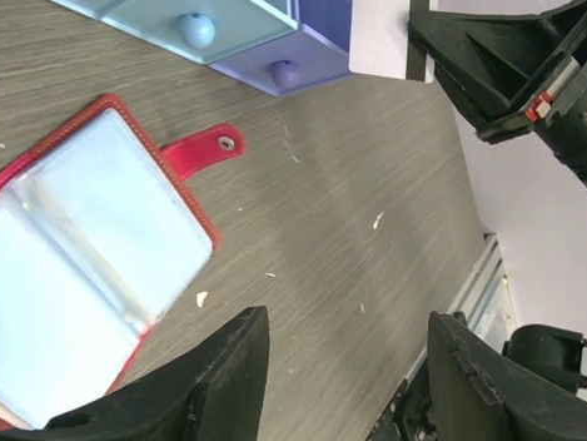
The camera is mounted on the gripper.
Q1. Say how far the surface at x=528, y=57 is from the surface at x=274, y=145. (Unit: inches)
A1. 7 in

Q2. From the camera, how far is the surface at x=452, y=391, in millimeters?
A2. 100 mm

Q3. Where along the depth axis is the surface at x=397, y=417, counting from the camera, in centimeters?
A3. 49 cm

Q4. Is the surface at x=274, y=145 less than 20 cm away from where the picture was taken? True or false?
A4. false

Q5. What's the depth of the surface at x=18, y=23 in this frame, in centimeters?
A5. 27 cm

